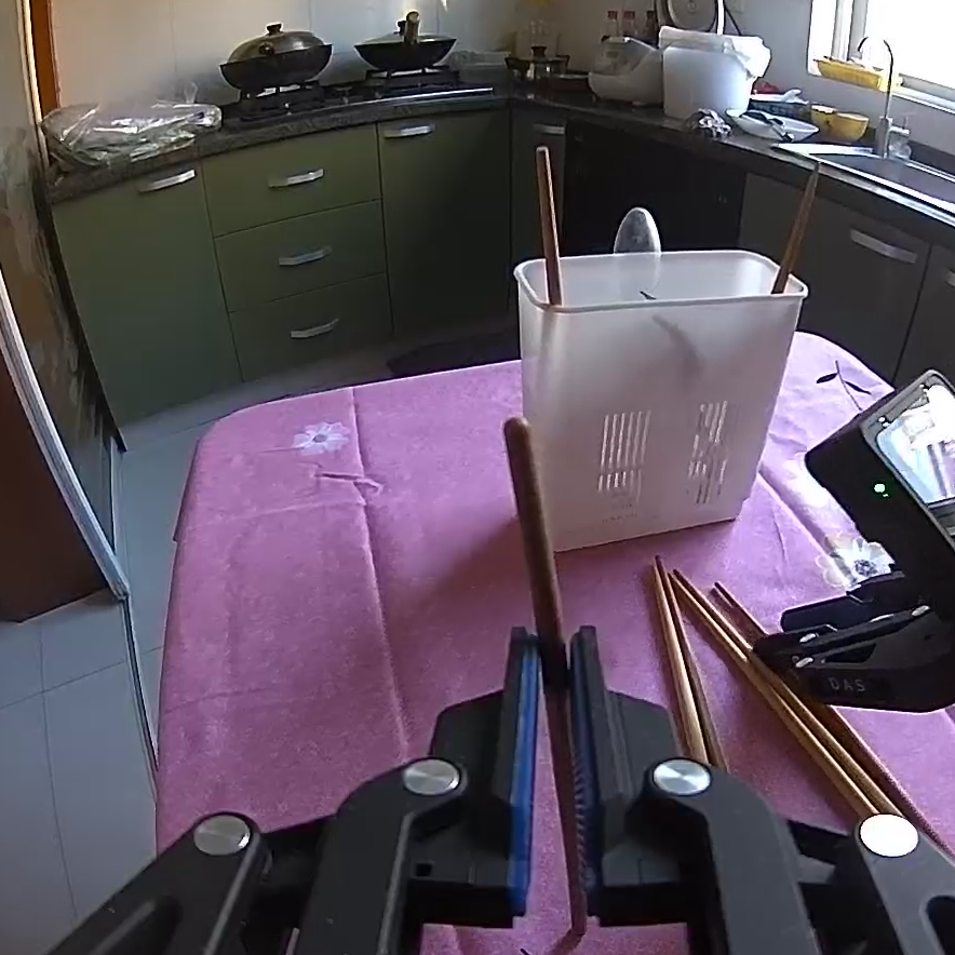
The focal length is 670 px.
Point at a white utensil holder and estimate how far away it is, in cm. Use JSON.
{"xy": [653, 417], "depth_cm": 33.9}
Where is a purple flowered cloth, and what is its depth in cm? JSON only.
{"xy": [339, 535], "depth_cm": 39.8}
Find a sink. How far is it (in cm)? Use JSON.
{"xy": [933, 177], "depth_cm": 111.8}
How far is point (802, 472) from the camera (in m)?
0.454
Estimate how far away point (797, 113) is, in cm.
128.4
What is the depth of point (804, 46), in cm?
138.6
